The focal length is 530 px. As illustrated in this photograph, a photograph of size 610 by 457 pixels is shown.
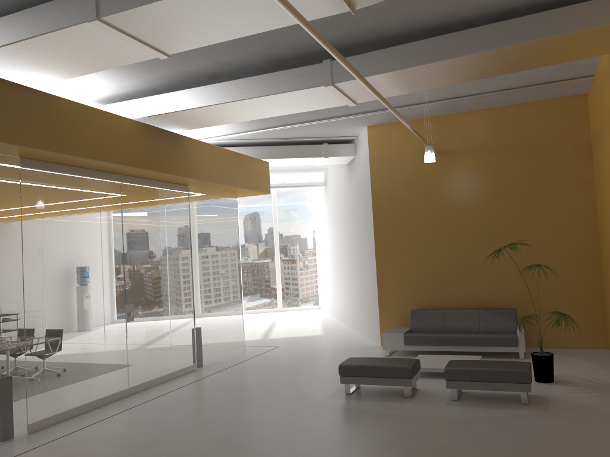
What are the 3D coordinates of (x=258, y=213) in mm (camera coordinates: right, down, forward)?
(-1647, -514, 18608)

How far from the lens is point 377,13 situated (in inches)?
227

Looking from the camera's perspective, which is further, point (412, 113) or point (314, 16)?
point (412, 113)

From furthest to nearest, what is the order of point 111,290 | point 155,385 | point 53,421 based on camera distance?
point 155,385 > point 111,290 > point 53,421

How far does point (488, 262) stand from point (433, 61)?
503 centimetres

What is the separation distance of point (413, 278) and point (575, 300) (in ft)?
9.45

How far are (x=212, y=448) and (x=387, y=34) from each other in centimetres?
505

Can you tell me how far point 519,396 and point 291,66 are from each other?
17.1 ft

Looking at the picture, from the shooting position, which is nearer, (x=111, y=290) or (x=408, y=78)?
(x=408, y=78)

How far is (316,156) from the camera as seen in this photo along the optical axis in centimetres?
1193

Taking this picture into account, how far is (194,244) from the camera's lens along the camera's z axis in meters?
9.55

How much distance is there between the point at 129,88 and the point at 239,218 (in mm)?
10891

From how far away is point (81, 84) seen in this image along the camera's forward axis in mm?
7444

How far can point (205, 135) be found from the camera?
35.7 ft

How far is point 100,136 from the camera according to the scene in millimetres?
6924

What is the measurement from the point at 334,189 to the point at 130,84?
8065 mm

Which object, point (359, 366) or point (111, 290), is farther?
point (111, 290)

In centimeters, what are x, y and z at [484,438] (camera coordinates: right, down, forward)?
(178, 208, 523)

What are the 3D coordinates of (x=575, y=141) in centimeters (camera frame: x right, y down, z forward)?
(482, -155, 940)

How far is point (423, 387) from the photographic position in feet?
24.0

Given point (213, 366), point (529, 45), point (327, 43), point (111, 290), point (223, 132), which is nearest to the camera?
point (327, 43)

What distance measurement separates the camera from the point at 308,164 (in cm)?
1277

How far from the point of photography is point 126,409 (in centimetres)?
705
